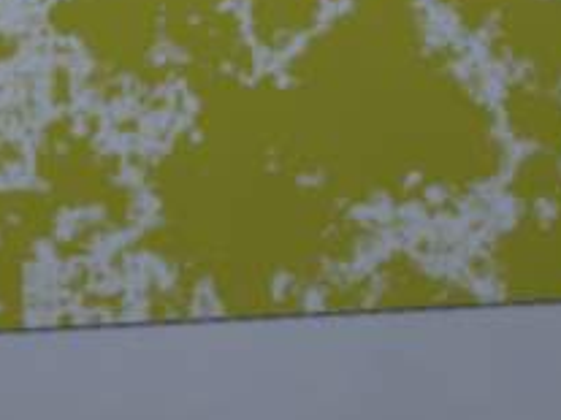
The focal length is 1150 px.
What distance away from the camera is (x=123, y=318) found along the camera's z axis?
0.778 feet

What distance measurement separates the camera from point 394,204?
236mm

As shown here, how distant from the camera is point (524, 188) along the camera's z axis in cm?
23.5

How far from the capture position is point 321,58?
24.2 cm

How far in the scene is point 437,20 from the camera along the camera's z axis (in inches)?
9.50

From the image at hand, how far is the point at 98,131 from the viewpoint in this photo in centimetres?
24.3
